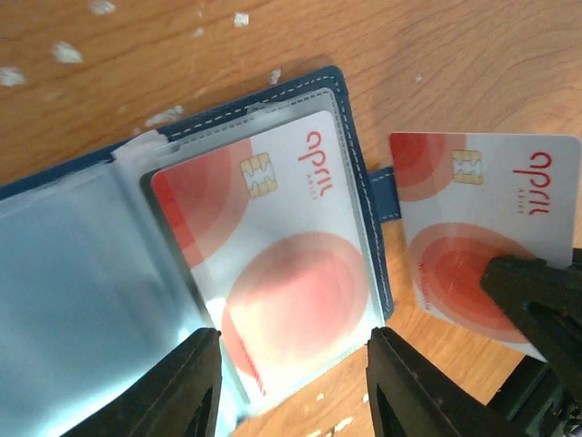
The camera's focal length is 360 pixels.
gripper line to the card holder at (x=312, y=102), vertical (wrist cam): up 0.059 m
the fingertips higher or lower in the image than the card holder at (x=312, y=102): lower
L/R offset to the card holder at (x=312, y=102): right 0.005 m
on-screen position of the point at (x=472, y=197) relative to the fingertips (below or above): above
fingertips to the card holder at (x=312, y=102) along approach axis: 0.035 m
